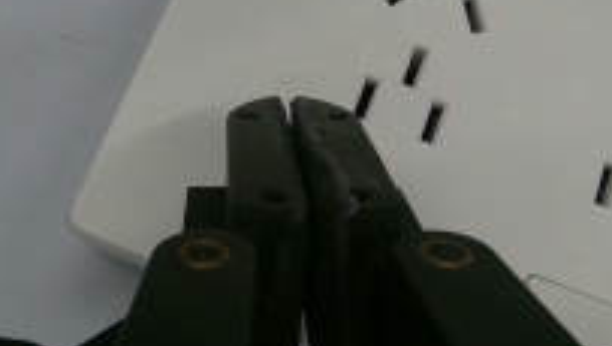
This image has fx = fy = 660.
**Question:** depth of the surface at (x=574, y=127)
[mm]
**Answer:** About 120 millimeters.

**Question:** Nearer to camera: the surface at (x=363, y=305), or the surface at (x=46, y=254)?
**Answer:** Going with the surface at (x=363, y=305).

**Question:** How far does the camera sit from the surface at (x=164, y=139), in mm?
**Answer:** Approximately 116 millimeters.

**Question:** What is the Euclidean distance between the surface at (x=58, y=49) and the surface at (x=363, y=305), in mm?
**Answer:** Somewhere around 101 millimeters.

